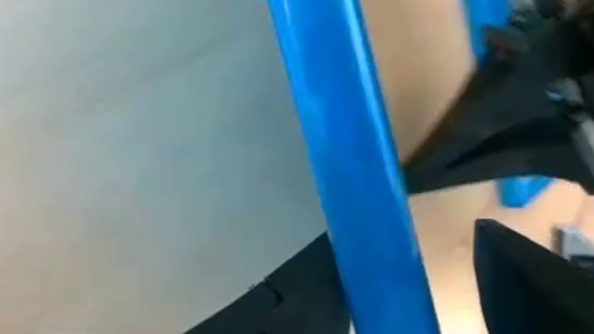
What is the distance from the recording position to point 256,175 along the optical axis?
0.569ft

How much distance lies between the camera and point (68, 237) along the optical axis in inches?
5.20

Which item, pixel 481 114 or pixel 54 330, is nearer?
pixel 54 330

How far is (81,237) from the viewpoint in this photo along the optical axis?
13.4 cm

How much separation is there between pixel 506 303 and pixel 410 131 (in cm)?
16.6

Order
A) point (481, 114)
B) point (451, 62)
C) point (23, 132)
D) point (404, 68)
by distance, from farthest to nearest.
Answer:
point (451, 62) → point (404, 68) → point (481, 114) → point (23, 132)

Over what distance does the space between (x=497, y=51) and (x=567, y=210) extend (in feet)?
0.84

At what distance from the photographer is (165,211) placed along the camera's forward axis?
0.15 metres

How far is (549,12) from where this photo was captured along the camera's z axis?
172 millimetres

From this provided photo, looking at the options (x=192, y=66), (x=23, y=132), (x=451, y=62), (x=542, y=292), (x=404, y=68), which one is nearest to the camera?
(x=542, y=292)

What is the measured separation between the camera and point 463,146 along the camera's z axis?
19.9 cm

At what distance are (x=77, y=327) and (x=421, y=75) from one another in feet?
0.63

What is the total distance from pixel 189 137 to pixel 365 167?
0.296 ft

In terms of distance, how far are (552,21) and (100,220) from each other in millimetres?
164

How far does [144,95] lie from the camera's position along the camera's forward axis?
0.486ft

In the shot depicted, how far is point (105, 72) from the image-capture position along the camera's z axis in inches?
5.55

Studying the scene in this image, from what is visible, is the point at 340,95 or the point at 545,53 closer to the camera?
the point at 340,95

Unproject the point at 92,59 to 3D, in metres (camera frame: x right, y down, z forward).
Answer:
(-0.056, -0.030, 0.139)

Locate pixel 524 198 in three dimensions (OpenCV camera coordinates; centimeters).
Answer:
(15.3, 2.1, 30.9)

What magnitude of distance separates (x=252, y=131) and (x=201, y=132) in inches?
0.81

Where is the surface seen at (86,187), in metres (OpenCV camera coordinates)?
(-0.055, 0.005, 0.136)

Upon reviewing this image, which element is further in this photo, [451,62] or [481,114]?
[451,62]

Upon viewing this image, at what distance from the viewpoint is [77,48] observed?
5.38 inches
